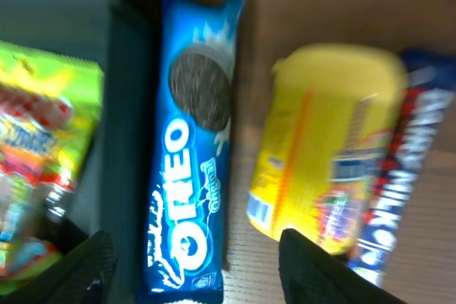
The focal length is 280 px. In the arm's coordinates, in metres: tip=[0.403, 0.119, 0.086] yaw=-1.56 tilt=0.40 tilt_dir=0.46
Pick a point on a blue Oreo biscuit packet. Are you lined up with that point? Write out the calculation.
Blue Oreo biscuit packet: pixel (190, 161)
Going straight down, the gripper lands at: (213, 203)
Offset right in the picture ≈ -0.012 m
Offset up in the picture ≈ 0.025 m
Picture right, in the arm's axes = (cos(yaw), sin(yaw)) = (cos(-1.56), sin(-1.56)) = (0.011, -1.000)
Picture up, in the arm's axes = (-sin(yaw), cos(yaw)) = (1.000, 0.011)
Move = offset right * picture right + offset up * picture up = -0.012 * (0.011, -1.000) + 0.025 * (1.000, 0.011) = (0.025, 0.012) m
Target = tip + move = (0.403, 0.119) + (0.025, 0.012) = (0.428, 0.131) m
Length of the move = sqrt(0.025^2 + 0.012^2) = 0.028 m
Lined up (within 0.02 m)? 0.028 >= 0.02, so no
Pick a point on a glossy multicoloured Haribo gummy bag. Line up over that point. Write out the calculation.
Glossy multicoloured Haribo gummy bag: pixel (15, 95)
Going straight down, the gripper lands at: (213, 203)
Offset right in the picture ≈ -0.147 m
Offset up in the picture ≈ 0.068 m
Picture right, in the arm's axes = (cos(yaw), sin(yaw)) = (cos(-1.56), sin(-1.56)) = (0.011, -1.000)
Picture up, in the arm's axes = (-sin(yaw), cos(yaw)) = (1.000, 0.011)
Move = offset right * picture right + offset up * picture up = -0.147 * (0.011, -1.000) + 0.068 * (1.000, 0.011) = (0.066, 0.148) m
Target = tip + move = (0.403, 0.119) + (0.066, 0.148) = (0.469, 0.267) m
Length of the move = sqrt(0.066^2 + 0.148^2) = 0.162 m
Already lined up (within 0.02 m)? 0.162 >= 0.02, so no
